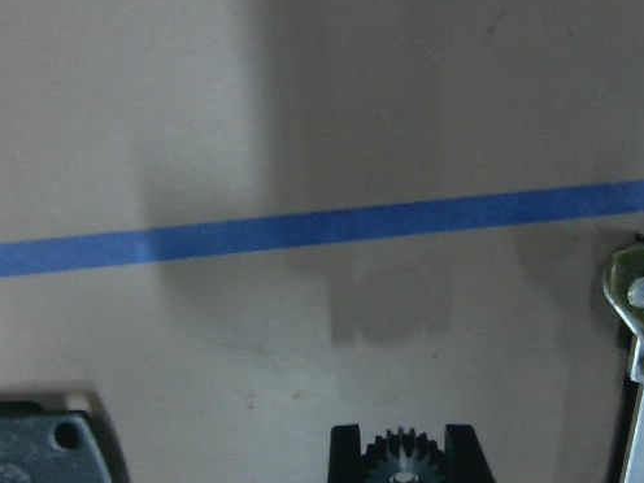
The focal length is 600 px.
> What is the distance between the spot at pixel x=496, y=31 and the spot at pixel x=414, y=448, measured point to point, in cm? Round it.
11 cm
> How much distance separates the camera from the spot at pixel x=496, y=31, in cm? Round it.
15 cm
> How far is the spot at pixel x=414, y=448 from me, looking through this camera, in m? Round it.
0.14 m
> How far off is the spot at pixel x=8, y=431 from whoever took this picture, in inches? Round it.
7 in
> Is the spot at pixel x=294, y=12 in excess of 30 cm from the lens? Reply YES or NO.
NO
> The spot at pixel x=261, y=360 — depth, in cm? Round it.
18 cm
